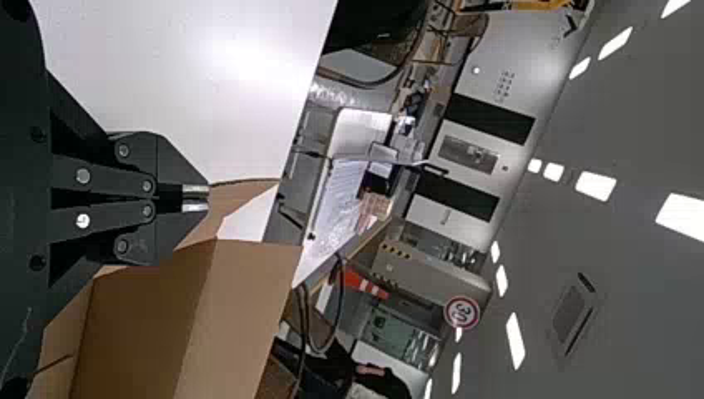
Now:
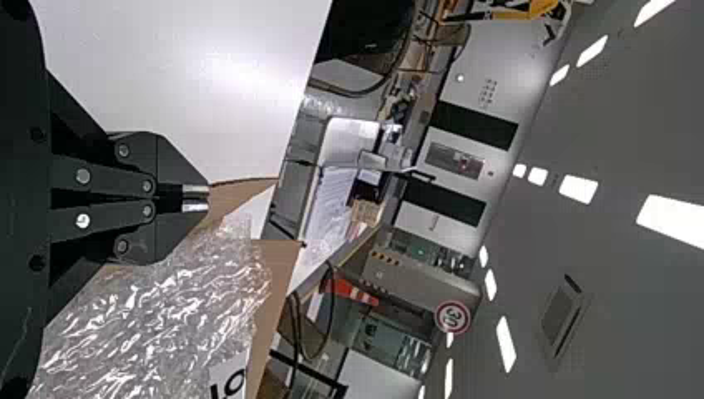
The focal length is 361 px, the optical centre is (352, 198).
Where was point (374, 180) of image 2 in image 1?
[385, 173]
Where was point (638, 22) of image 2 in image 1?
[666, 13]
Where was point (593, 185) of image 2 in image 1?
[611, 182]
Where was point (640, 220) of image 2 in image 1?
[659, 219]
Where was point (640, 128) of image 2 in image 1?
[663, 125]
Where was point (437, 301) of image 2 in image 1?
[447, 296]
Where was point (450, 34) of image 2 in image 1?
[467, 24]
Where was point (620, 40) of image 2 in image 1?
[644, 32]
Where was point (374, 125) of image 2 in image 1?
[386, 117]
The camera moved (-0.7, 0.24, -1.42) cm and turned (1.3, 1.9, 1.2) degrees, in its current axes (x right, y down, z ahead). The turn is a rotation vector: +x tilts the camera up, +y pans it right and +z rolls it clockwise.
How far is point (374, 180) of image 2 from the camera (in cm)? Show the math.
In image 1: (385, 173)
Lens distortion: small
Corrected for the turn = (385, 173) rotated by (-1.3, -1.9, -1.2) degrees = (372, 181)
Disparity in x = 372 − 374 = -2 px, too small to triangulate
Depth ≈ 144.5 cm
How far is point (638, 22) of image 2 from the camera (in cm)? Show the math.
In image 1: (666, 13)
Lens distortion: small
Corrected for the turn = (666, 13) rotated by (-1.3, -1.9, -1.2) degrees = (639, 22)
Disparity in x = 639 − 638 = 1 px, too small to triangulate
Depth ≈ 476.6 cm
